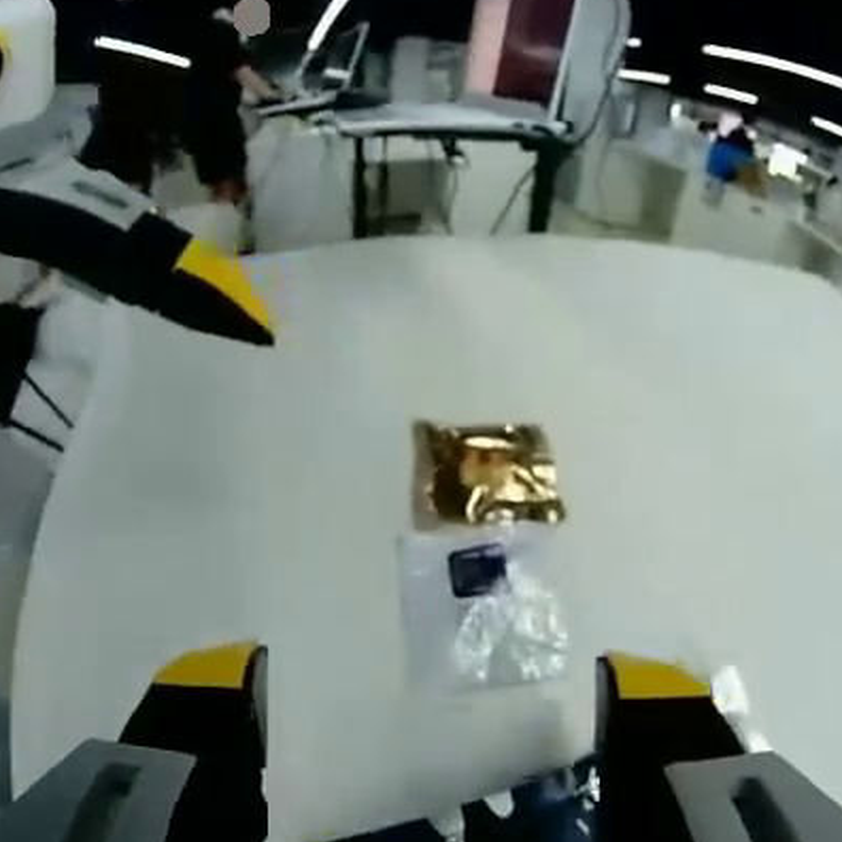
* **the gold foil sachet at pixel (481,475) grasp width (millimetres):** 65
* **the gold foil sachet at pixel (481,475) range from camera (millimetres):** 200
